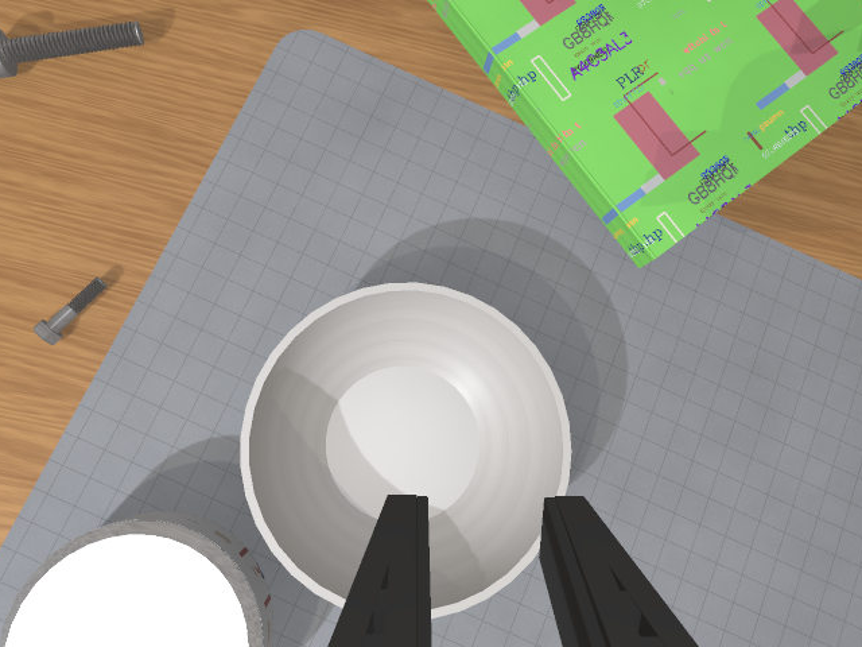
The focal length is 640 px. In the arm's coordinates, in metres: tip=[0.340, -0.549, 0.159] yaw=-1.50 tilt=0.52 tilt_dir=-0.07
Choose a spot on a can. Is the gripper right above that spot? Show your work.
Can: at (144, 589)
Spot straight below the gripper: (404, 468)
Gap right in the image ≈ -0.088 m
Gap up in the image ≈ -0.038 m
Image right, in the arm's axes = (cos(yaw), sin(yaw)) = (cos(-1.50), sin(-1.50)) = (0.071, -0.997)
Image up, in the arm's axes = (-sin(yaw), cos(yaw)) = (0.997, 0.071)
Move = gap right · image right + gap up · image up = -0.088 · (0.071, -0.997) + (-0.038) · (0.997, 0.071) = (-0.044, 0.085) m
Goal = tip + move = (0.340, -0.549) + (-0.044, 0.085) = (0.296, -0.464) m
Length of the move = √((-0.044)² + 0.085²) = 0.096 m
Lined up (within 0.02 m)? 0.096 ≥ 0.02, so no
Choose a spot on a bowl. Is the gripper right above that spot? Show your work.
Bowl: at (406, 430)
Spot straight below the gripper: (404, 468)
Gap right in the image ≈ 0.000 m
Gap up in the image ≈ 0.015 m
Image right, in the arm's axes = (cos(yaw), sin(yaw)) = (cos(-1.50), sin(-1.50)) = (0.071, -0.997)
Image up, in the arm's axes = (-sin(yaw), cos(yaw)) = (0.997, 0.071)
Move = gap right · image right + gap up · image up = 0.000 · (0.071, -0.997) + 0.015 · (0.997, 0.071) = (0.015, 0.001) m
Goal = tip + move = (0.340, -0.549) + (0.015, 0.001) = (0.355, -0.548) m
Length of the move = √(0.015² + 0.001²) = 0.015 m
Lined up (within 0.02 m)? 0.015 < 0.02, so yes
